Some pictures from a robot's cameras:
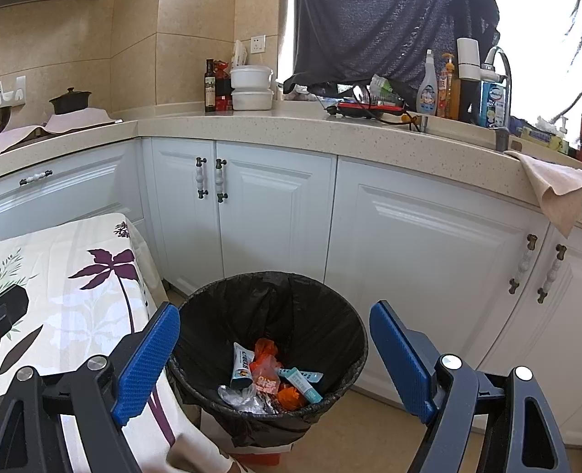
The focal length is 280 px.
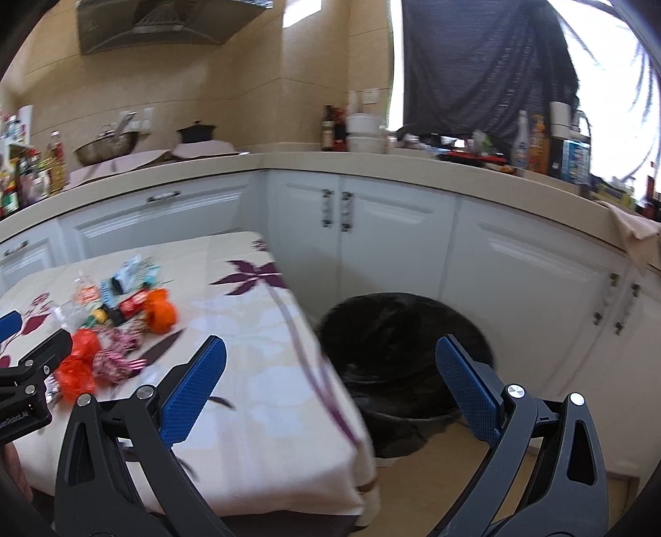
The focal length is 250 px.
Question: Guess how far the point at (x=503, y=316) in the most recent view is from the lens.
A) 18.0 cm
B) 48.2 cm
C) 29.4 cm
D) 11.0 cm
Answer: B)

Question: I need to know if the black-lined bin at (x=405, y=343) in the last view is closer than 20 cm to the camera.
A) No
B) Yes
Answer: A)

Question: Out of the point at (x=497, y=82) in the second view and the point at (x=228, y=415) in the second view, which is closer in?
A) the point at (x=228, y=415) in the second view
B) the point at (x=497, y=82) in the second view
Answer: A)

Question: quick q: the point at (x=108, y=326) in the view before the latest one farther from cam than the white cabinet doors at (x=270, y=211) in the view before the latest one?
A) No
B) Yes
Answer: A)

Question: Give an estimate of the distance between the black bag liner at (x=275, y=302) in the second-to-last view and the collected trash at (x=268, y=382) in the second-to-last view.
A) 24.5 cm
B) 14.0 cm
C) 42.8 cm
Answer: B)

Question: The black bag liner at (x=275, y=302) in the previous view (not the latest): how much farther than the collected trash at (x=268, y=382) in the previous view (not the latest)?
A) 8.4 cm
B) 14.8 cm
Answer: A)

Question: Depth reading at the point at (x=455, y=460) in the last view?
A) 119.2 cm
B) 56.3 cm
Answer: B)

